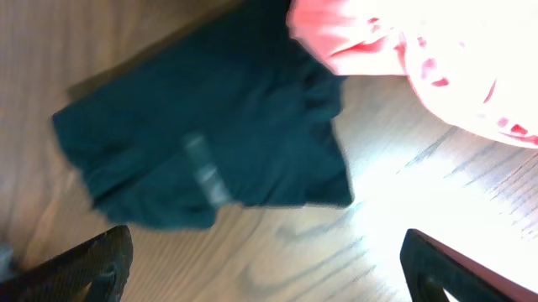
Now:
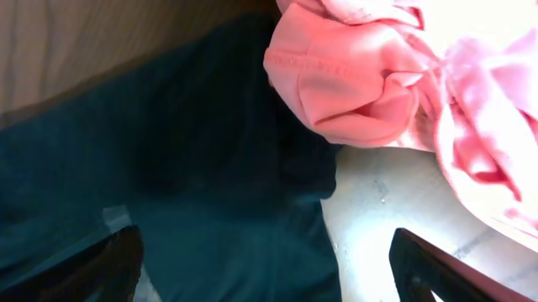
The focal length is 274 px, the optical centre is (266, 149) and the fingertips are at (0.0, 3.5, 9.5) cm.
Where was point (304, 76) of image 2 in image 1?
[323, 27]
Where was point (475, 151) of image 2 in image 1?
[430, 69]
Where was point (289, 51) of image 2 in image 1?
[310, 12]
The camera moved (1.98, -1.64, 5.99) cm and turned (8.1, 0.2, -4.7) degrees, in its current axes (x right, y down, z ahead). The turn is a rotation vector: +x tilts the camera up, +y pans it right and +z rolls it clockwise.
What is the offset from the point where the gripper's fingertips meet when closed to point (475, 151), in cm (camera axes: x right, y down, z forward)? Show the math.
In image 1: (430, 69)
Lens distortion: small
With the camera's turn undone = (430, 69) rotated by (-8.1, -0.2, 4.7) degrees = (429, 123)
Disparity in x = 429 - 475 = -46 px
Pixels from centre = 429 - 266 = 163 px
Depth = (focal length · move right - pixels from centre · move ahead) / disparity = (274 · 1.98 - 163 · 5.99) / (-46) = (542.52 - 976.37) / (-46) = -433.85 / (-46) = 9.4 cm
Right of the camera = (x - centre x) · depth / focal length = (475 - 266) · 9.4 / 274 = 7.2 cm
Down from the camera = (y - centre y) · depth / focal length = (151 - 149) · 9.4 / 274 = 0.1 cm
From the fingertips = (right, down, depth) - fingertips = (7.2, 0.1, 9.4) - (0.0, 3.5, 9.5) = (7.2, -3.4, -0.1) cm
Would the fingertips close on that exact spot? no
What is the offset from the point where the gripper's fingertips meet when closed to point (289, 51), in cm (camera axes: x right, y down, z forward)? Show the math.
In image 1: (310, 12)
Lens distortion: small
With the camera's turn undone = (310, 12) rotated by (-8.1, -0.2, 4.7) degrees = (315, 61)
Disparity in x = 315 - 289 = 26 px
Pixels from centre = 315 - 266 = 49 px
Depth = (focal length · move right - pixels from centre · move ahead) / disparity = (274 · 1.98 - 49 · 5.99) / 26 = (542.52 - 293.51) / 26 = 249.01 / 26 = 9.6 cm
Right of the camera = (x - centre x) · depth / focal length = (289 - 266) · 9.6 / 274 = 0.8 cm
Down from the camera = (y - centre y) · depth / focal length = (51 - 149) · 9.6 / 274 = -3.4 cm
From the fingertips = (right, down, depth) - fingertips = (0.8, -3.4, 9.6) - (0.0, 3.5, 9.5) = (0.8, -6.9, 0.1) cm
Would the fingertips close on that exact spot? no
